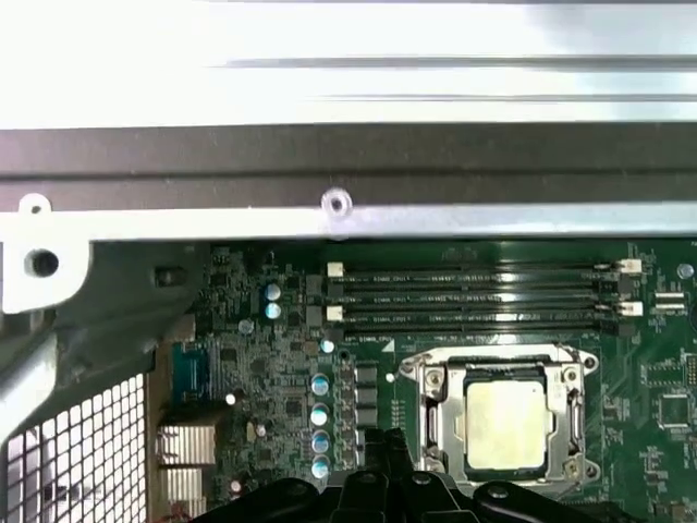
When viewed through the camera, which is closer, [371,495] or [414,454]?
[371,495]

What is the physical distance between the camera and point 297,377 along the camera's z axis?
218mm

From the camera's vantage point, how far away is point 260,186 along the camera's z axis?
7.1 cm

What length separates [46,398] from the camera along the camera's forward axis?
0.282ft

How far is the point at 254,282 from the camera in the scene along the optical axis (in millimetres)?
219

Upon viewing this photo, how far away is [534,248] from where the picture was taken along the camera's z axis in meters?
0.22

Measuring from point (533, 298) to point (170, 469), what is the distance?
0.19 m

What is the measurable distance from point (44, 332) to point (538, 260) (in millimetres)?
208

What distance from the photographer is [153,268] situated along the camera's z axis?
127 millimetres

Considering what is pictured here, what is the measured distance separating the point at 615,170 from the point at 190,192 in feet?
0.23

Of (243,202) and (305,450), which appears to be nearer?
(243,202)

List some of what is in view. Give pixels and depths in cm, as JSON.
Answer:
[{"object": "cover", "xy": [437, 418], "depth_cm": 21.3}, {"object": "cpu", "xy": [503, 425], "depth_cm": 21.1}]

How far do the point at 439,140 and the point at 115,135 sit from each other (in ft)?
0.17

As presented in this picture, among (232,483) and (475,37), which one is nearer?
(232,483)

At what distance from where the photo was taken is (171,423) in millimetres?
190

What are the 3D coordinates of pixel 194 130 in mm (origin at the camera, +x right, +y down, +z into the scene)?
(-25, -22, 70)

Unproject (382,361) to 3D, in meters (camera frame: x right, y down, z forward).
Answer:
(0.018, 0.047, 0.219)

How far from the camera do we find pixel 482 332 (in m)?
0.22
